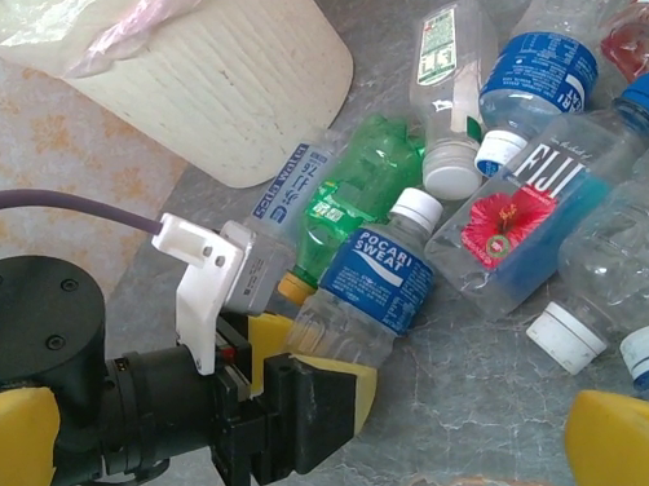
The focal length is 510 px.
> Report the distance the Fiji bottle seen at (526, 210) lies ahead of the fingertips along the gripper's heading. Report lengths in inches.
To be level with the Fiji bottle seen at (526, 210), the gripper must still advance 7.0 inches.
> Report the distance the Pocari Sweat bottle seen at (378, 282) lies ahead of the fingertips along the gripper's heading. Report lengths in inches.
To be level with the Pocari Sweat bottle seen at (378, 282), the gripper must still advance 7.7 inches.
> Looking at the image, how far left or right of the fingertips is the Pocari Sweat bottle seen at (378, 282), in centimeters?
The off-center distance of the Pocari Sweat bottle seen at (378, 282) from the gripper centerline is 4.0 centimeters right.
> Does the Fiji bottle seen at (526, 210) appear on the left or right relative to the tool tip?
Relative to the gripper, the Fiji bottle seen at (526, 210) is on the right.
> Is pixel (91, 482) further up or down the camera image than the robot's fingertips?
Pixel (91, 482) is further down in the camera image.
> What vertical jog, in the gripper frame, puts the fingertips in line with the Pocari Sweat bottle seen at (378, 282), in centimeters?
In the end effector's frame, the vertical correction needed to align with the Pocari Sweat bottle seen at (378, 282) is 9.5 centimeters down.
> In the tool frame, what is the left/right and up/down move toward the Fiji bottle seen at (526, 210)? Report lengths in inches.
Aligning the claw with the Fiji bottle seen at (526, 210) in the gripper's own frame takes 4.5 inches right and 1.5 inches down.
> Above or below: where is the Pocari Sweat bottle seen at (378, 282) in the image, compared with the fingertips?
The Pocari Sweat bottle seen at (378, 282) appears above the fingertips in the image.
